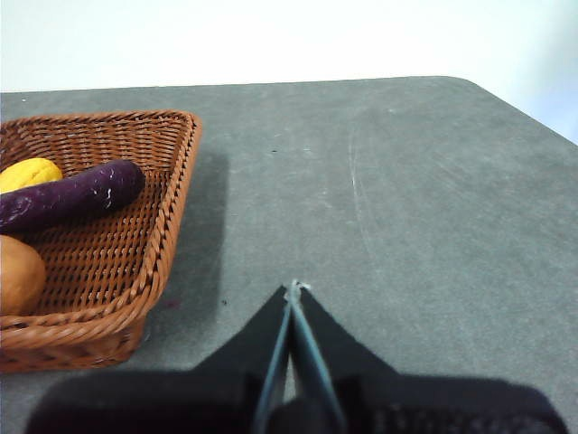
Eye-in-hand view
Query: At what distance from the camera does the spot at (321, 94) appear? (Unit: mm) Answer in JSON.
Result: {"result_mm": 685}
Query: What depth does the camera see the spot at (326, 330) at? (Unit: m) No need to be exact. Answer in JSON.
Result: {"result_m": 0.10}
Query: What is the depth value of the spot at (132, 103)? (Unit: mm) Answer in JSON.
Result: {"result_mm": 623}
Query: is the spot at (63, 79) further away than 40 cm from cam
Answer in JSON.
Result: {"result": true}
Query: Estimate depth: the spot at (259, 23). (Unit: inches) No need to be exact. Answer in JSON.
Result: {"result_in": 25}
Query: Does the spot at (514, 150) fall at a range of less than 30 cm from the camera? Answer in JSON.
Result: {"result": false}
